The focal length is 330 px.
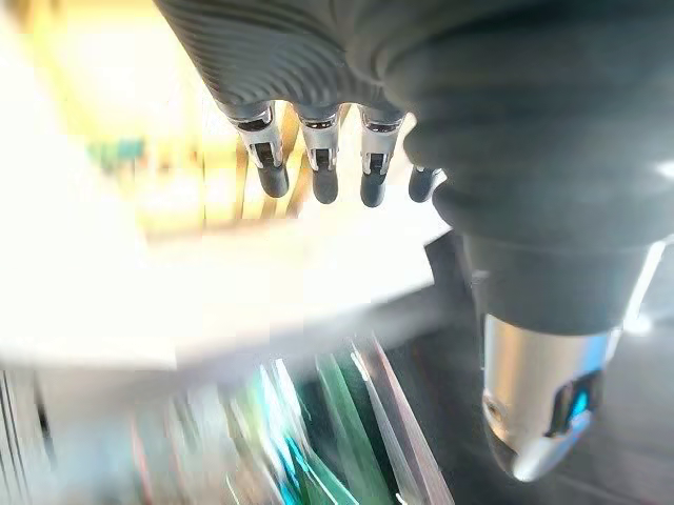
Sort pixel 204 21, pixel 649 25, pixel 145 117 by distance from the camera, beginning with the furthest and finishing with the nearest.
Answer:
pixel 145 117 → pixel 204 21 → pixel 649 25

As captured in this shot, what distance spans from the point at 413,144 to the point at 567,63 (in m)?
0.026

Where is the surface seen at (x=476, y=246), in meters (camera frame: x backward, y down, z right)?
(-0.063, -0.005, 0.025)

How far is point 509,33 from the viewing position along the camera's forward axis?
0.143 ft

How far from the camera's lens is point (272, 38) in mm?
69

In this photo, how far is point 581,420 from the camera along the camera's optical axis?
2.72 inches

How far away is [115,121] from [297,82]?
0.879 feet

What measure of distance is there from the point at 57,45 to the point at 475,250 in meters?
0.284

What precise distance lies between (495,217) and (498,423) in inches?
1.92

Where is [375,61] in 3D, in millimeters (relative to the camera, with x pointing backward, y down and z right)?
(-61, -38, 6)

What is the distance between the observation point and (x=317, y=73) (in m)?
0.080

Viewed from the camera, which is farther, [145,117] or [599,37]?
[145,117]

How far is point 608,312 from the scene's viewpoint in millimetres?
57

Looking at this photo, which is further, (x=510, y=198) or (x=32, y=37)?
(x=32, y=37)

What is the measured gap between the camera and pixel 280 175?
169mm

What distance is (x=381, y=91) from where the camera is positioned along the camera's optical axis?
88 millimetres

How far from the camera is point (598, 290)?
5.5 cm

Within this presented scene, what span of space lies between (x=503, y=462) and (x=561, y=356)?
0.035 meters

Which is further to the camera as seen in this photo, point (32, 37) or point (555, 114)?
point (32, 37)

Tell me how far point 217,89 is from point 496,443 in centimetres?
11.6

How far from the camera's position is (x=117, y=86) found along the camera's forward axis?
245 mm

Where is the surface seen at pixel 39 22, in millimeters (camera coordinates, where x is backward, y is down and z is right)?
(-188, -145, -177)

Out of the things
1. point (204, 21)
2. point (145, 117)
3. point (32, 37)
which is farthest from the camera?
point (145, 117)
